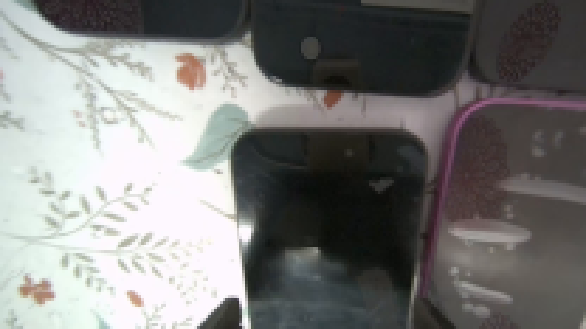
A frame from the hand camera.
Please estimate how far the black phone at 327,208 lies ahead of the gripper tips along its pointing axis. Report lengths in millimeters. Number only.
14
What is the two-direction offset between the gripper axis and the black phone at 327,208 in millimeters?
right: 2, up: 36
